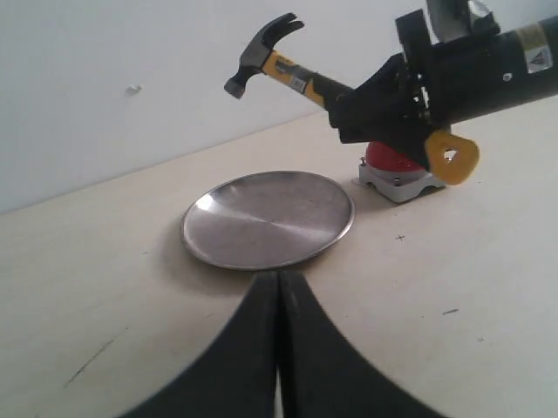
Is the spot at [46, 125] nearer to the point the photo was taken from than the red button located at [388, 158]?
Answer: No
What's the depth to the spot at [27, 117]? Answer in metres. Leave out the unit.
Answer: 0.600
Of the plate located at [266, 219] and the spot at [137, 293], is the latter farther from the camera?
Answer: No
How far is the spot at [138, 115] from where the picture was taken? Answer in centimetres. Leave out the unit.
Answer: 66.9
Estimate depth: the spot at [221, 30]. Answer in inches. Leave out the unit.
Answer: 26.6
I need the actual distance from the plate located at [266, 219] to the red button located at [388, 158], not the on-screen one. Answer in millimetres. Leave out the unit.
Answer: 163
